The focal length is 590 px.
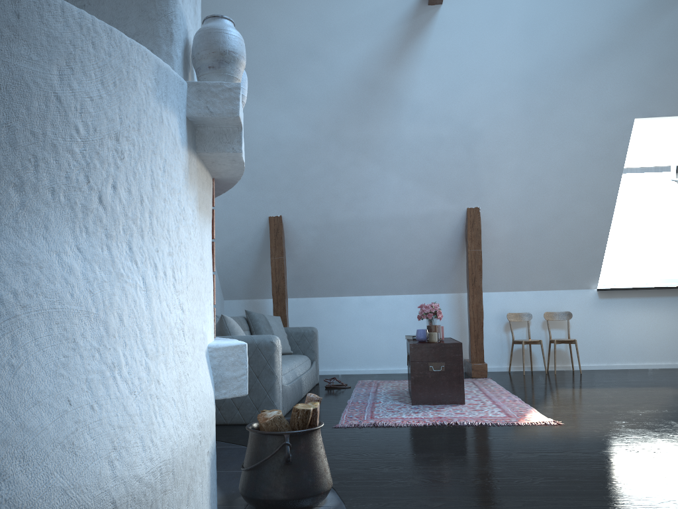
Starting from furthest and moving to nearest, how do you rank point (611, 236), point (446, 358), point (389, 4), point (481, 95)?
point (611, 236), point (481, 95), point (389, 4), point (446, 358)

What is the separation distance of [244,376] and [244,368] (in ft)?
0.10

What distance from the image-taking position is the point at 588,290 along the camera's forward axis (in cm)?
705

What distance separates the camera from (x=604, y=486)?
248cm

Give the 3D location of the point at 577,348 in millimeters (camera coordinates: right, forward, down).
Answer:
(2683, 6600, 1061)

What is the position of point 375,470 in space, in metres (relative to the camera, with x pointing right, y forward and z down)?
(0.17, 2.82, 1.04)

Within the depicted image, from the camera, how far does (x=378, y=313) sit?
7.24m

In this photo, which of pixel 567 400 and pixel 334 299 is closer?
pixel 567 400

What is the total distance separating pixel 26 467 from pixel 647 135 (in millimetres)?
6853

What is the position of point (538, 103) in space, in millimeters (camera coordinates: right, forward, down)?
(1962, 5771, -1481)

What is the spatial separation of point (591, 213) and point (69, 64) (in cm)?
602

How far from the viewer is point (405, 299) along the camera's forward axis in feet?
23.7

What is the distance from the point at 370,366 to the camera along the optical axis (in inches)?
283

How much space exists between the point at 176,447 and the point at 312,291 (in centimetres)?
573

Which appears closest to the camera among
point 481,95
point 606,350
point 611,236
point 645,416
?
point 645,416

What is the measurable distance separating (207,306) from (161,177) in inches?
25.7

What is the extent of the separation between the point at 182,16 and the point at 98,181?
2.92ft

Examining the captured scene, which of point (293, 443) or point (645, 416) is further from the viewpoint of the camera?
point (645, 416)

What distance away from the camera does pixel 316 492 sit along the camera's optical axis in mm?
2285

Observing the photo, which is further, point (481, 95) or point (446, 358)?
point (481, 95)

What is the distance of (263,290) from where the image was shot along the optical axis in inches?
288

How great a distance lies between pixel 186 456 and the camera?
1633 millimetres

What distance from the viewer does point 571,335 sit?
7.02 metres
